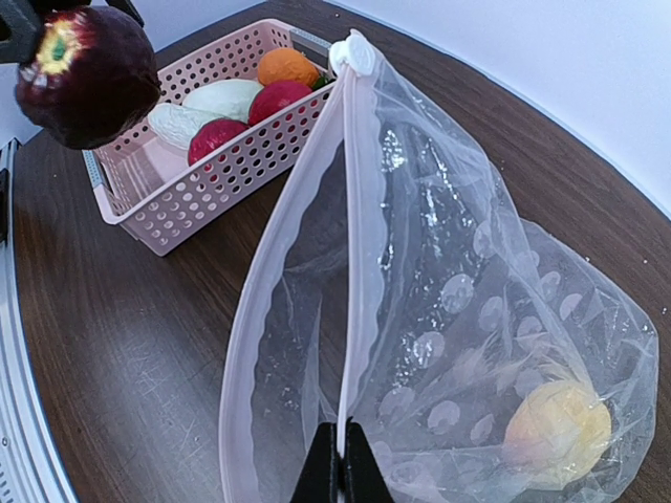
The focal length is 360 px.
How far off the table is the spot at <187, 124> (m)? 0.052 m.
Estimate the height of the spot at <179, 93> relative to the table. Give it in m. 0.044 m.
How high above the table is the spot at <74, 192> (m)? 0.000 m.
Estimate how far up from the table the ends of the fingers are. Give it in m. 0.176 m.
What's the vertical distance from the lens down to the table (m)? 0.283 m.
